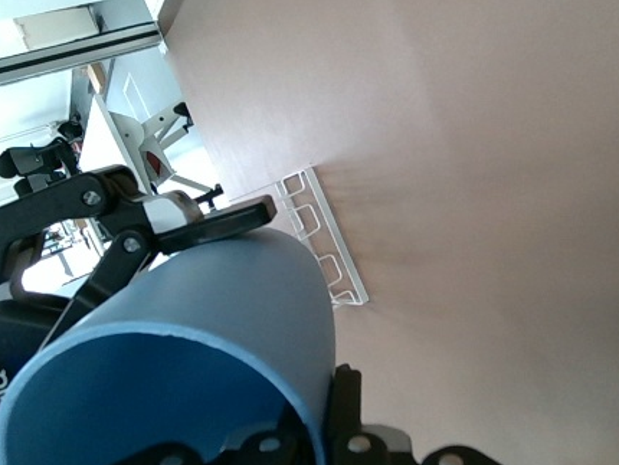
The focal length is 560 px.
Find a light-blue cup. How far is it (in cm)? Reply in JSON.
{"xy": [193, 357], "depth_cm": 20.0}
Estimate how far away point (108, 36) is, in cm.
120.1
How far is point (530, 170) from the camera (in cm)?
50.2
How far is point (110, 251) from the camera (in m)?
0.21
